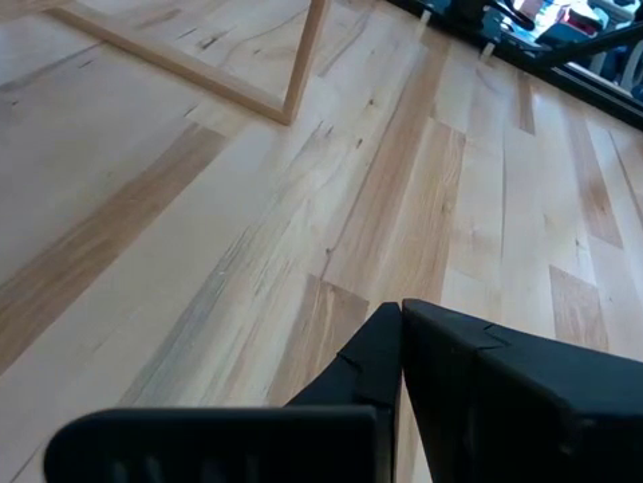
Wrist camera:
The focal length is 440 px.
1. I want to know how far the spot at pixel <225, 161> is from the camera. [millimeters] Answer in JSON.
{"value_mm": 297}
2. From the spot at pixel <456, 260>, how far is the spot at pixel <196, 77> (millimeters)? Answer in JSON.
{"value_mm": 243}
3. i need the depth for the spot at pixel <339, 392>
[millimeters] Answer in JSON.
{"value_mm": 60}
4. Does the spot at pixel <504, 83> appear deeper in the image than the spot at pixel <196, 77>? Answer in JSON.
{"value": true}
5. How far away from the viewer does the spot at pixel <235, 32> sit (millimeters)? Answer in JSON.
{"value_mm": 414}
